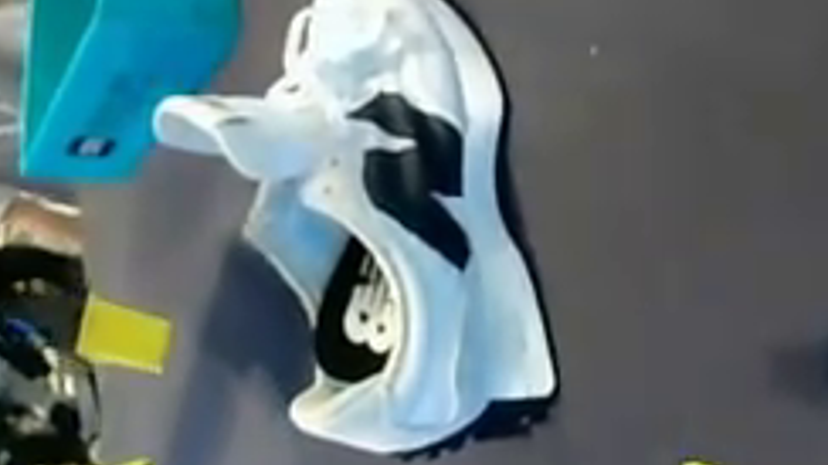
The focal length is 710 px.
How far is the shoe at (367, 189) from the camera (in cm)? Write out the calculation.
True size ≈ 21.9 cm
Edge pixels: (292, 32), (478, 417)
Apparent size = √((478 − 292)² + (417 − 32)²) = 428 px
Depth = focal length × true size / apparent size = 710 × 21.9 / 428 = 36.3 cm
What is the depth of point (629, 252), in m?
0.322
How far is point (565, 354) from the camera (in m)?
0.348
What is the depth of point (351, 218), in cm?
31.8
